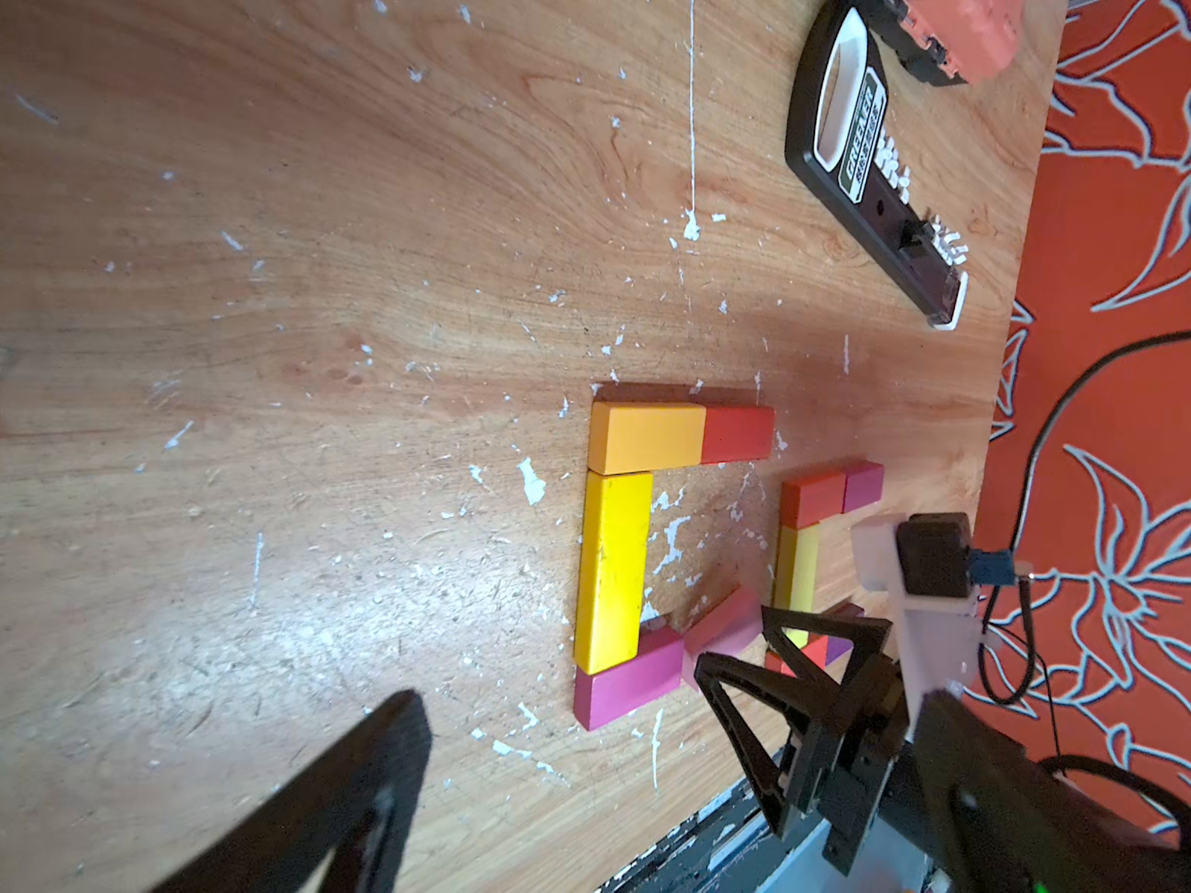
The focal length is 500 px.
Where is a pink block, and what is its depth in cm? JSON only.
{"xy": [609, 693], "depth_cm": 24.7}
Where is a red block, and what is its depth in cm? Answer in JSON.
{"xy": [738, 426], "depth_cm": 27.7}
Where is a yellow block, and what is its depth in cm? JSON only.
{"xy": [618, 497], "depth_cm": 23.0}
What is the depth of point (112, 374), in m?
0.129
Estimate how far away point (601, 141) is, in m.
0.210
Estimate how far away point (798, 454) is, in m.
0.347
